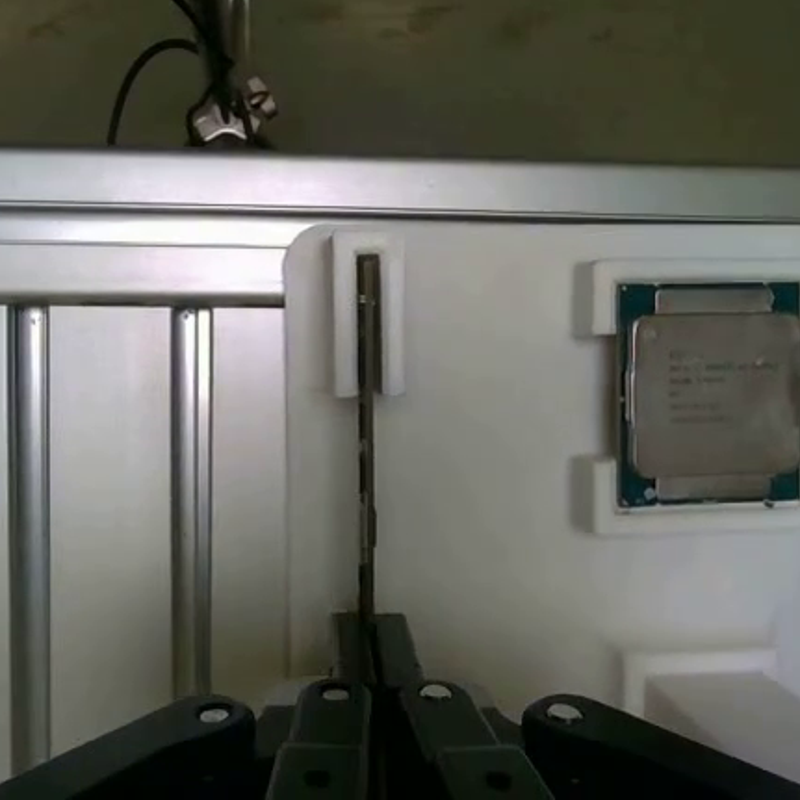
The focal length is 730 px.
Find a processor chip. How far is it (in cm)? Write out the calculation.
Position in the image: (711, 353)
Opposite edges: (711, 285), (713, 502)
Size in pixels = √((713 - 711)² + (502 - 285)²) = 217 px
Actual size ≈ 5.0 cm
Distance from the camera = focal length × actual size / size in pixels = 730 × 5.0 / 217 = 16.8 cm
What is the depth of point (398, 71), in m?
1.042
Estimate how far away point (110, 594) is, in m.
0.178
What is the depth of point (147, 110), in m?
1.008
